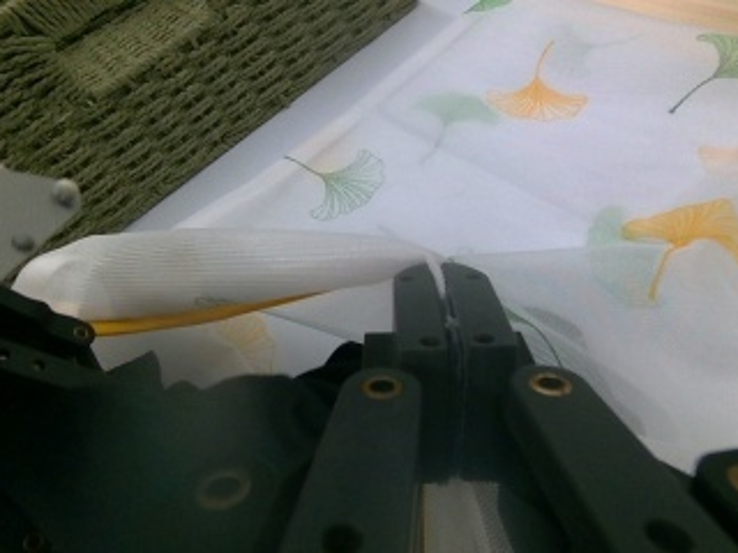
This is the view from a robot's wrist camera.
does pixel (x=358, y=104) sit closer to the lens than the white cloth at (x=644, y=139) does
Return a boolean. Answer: False
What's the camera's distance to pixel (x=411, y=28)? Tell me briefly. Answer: Around 352 mm.
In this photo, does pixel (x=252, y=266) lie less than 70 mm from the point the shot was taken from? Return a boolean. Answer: False
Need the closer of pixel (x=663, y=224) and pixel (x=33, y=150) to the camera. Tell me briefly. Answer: Pixel (x=663, y=224), I think.
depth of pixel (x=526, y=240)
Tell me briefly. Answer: Maybe 233 mm.
